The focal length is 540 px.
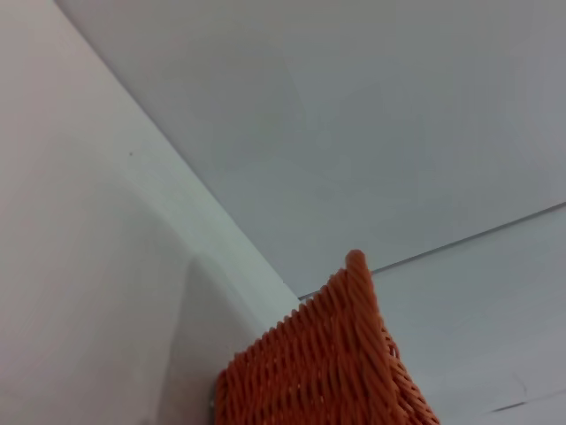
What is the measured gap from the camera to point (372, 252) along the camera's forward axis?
0.479m

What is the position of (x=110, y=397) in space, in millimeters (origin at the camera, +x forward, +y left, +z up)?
(213, 65, -72)

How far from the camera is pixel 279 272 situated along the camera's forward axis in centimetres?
48.3

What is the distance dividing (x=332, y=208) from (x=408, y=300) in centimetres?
17.2

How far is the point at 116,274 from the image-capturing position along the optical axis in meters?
0.247

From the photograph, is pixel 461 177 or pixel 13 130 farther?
pixel 461 177

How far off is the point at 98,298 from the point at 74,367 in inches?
1.38

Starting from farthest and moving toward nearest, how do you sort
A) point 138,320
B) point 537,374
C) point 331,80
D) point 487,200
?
point 537,374
point 487,200
point 331,80
point 138,320

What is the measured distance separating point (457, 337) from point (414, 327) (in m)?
0.067

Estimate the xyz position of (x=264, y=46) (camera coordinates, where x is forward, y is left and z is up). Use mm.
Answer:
(319, 7, 99)

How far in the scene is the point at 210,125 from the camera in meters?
0.357

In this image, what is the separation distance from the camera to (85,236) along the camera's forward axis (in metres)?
0.236

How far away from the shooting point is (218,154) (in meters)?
0.375

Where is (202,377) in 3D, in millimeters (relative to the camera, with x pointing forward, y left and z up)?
(289, 40, -87)

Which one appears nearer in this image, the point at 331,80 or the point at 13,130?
the point at 13,130

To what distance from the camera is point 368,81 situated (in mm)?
345

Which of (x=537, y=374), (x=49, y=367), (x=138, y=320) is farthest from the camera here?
(x=537, y=374)

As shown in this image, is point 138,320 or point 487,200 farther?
point 487,200

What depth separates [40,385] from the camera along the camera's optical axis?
18.2 centimetres

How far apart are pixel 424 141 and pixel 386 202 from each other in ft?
0.208

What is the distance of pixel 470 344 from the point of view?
63.2cm

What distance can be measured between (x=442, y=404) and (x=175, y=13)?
648 mm

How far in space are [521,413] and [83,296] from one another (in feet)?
2.583
